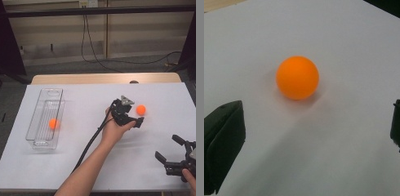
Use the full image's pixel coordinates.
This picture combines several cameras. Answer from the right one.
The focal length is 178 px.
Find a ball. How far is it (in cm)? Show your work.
Pixel: (297, 77)
Edge pixels: (285, 60), (310, 96)
Apparent span = sqrt((310 - 285)^2 + (96 - 60)^2) = 44 px
Physical span: about 3.8 cm
Distance = focal length * physical span / apparent span = 178 * 3.8 / 44 = 15.4 cm
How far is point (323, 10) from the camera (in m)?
0.287
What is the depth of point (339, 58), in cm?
22.0
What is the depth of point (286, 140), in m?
0.148
